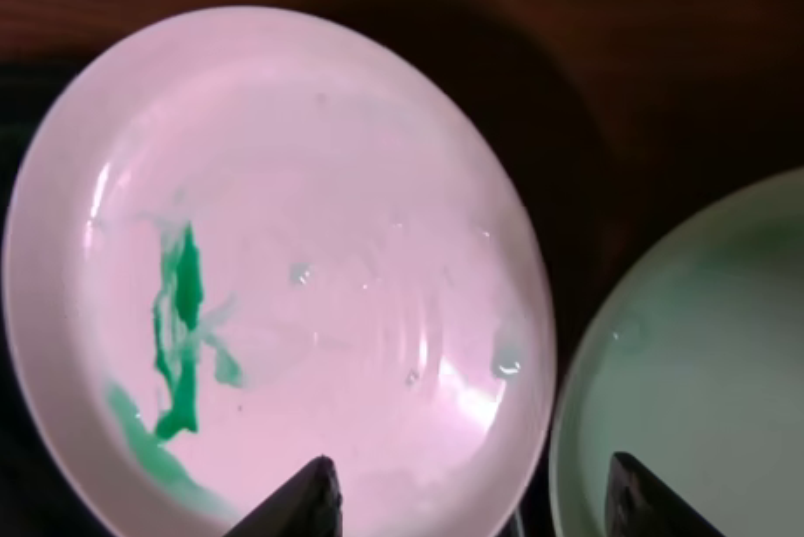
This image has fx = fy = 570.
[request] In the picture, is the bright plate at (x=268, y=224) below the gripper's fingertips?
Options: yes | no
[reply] no
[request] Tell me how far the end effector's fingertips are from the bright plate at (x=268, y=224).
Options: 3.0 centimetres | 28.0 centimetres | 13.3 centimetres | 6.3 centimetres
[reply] 13.3 centimetres
